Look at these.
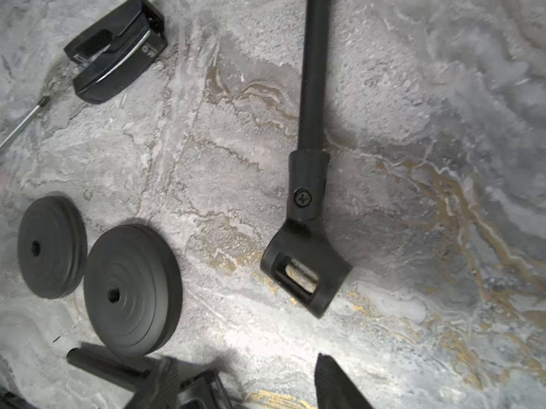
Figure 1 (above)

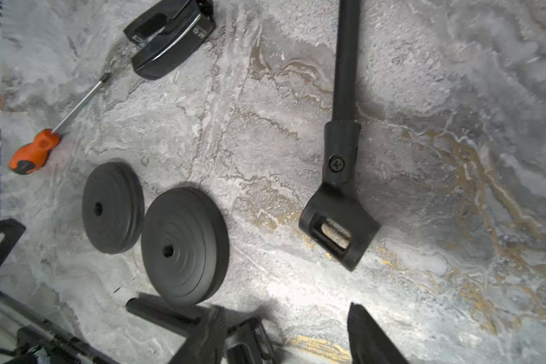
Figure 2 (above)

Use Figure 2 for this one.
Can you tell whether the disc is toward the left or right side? left
